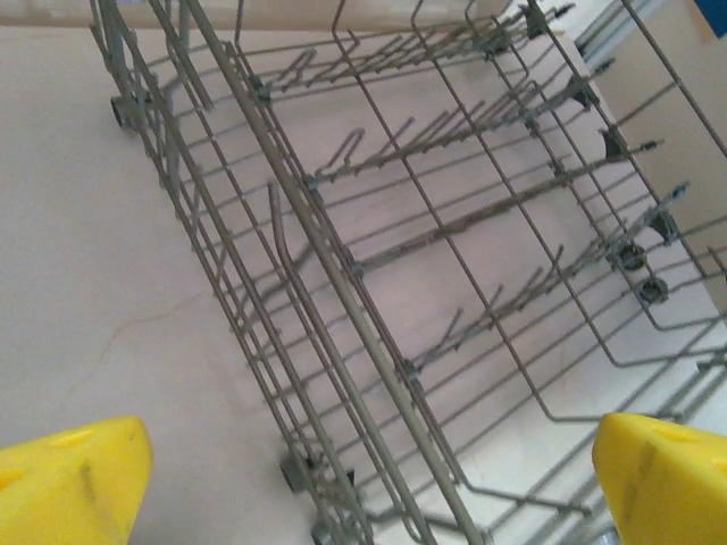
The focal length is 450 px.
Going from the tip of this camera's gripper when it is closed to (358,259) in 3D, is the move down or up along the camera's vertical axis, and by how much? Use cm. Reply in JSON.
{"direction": "up", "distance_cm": 4.6}

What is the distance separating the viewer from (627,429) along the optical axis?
0.082 metres

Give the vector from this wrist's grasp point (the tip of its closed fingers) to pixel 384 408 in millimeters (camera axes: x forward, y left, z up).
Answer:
(291, -16, -83)

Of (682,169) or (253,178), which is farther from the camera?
(682,169)

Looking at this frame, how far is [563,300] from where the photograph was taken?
0.485m

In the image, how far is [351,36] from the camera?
496 millimetres

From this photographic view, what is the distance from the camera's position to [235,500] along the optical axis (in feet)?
1.074

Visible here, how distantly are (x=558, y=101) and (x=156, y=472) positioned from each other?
1.871 ft

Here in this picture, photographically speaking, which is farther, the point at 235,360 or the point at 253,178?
the point at 253,178

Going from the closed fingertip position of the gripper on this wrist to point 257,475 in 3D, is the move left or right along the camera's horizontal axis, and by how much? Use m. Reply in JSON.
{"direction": "left", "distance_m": 0.083}

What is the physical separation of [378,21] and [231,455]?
1.591 ft

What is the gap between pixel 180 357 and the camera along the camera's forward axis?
34.6 cm

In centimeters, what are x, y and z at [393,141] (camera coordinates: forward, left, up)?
(45.8, -3.0, 13.4)

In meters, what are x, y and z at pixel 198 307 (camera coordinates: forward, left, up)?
(0.363, 0.135, -0.029)

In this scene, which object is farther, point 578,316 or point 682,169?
point 682,169

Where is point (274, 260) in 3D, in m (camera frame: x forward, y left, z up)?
(0.380, 0.076, 0.009)

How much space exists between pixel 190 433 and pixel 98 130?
268 mm

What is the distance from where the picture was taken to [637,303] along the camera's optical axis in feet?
1.750

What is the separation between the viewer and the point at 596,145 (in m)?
0.588

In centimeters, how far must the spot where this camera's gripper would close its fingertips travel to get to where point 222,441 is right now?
28.3

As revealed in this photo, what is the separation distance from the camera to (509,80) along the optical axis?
563 mm

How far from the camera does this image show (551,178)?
0.533 meters

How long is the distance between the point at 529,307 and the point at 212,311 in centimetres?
31.1

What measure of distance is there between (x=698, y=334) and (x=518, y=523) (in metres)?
0.356

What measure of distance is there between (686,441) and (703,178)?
2.400ft

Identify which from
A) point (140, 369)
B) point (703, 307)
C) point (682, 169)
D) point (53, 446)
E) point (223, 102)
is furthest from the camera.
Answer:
point (682, 169)

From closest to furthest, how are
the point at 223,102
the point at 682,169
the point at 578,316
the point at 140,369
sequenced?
the point at 140,369
the point at 223,102
the point at 578,316
the point at 682,169
